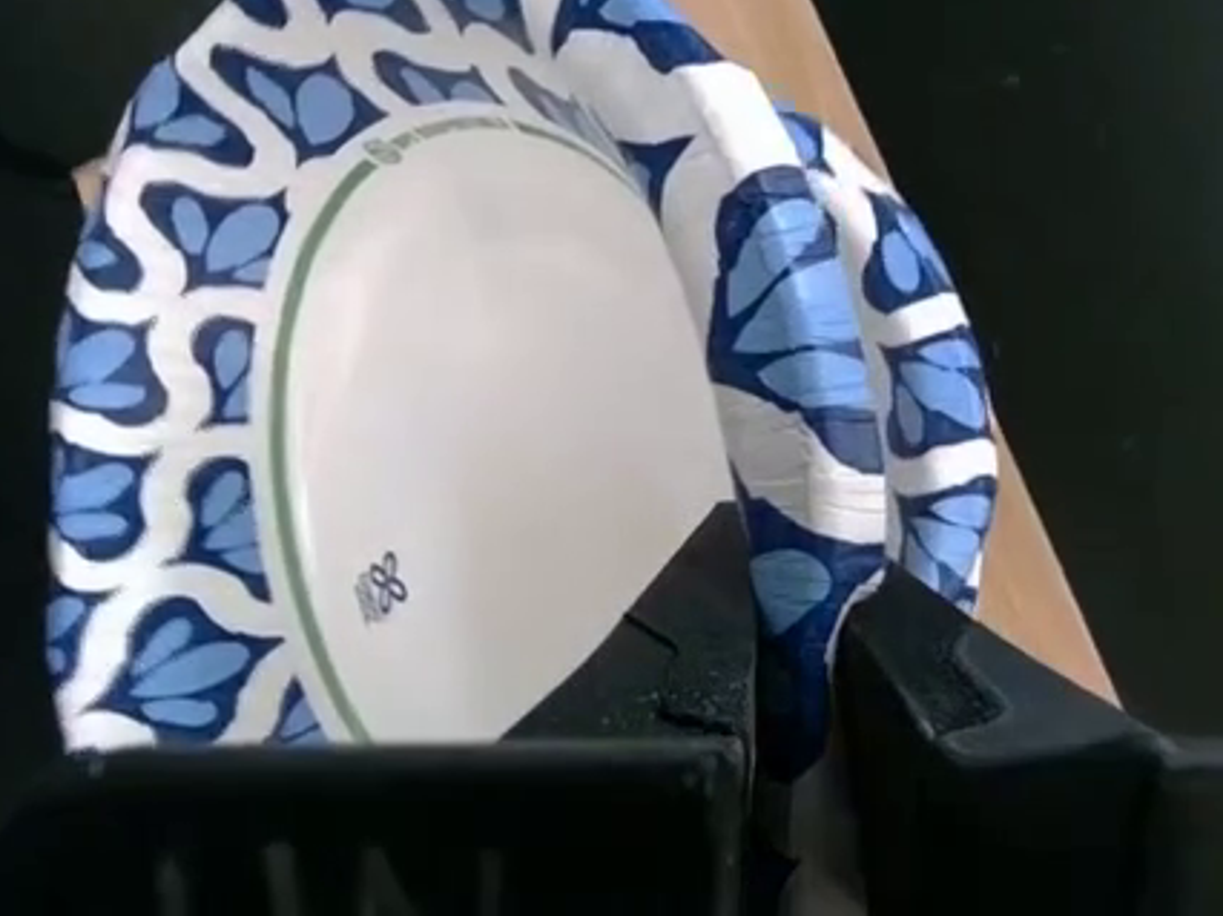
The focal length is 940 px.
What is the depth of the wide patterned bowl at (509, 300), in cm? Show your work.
Physical size: about 16.3 cm
Edge pixels: (69, 310), (964, 332)
Size in the image = sqrt((964 - 69)^2 + (332 - 310)^2) = 895 px
Distance = focal length * physical size / size in the image = 940 * 16.3 / 895 = 17.1 cm
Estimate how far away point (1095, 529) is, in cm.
25.0
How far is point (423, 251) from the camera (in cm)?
16.5
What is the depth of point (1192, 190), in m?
0.257
